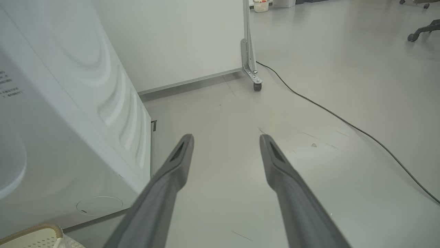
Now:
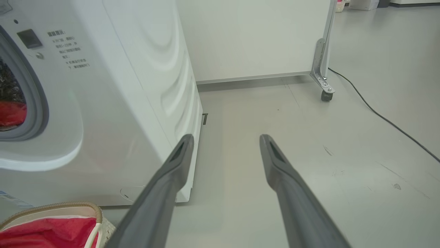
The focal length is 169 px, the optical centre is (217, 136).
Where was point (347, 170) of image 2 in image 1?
[278, 143]
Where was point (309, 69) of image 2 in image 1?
[240, 65]
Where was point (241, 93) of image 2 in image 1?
[186, 95]
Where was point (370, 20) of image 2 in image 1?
[291, 16]
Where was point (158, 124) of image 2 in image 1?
[100, 135]
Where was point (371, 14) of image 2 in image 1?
[291, 11]
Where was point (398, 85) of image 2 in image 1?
[311, 68]
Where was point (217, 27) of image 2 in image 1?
[148, 38]
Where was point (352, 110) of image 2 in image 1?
[278, 95]
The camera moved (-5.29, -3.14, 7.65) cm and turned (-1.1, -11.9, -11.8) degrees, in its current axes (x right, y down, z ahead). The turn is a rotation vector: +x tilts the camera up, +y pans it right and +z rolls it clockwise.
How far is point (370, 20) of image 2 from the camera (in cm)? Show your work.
In image 1: (291, 16)
Lens distortion: too large to triangulate
Depth by eye ≈ 174.1 cm
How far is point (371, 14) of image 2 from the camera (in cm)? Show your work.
In image 1: (291, 11)
Lens distortion: too large to triangulate
Depth by eye ≈ 193.1 cm
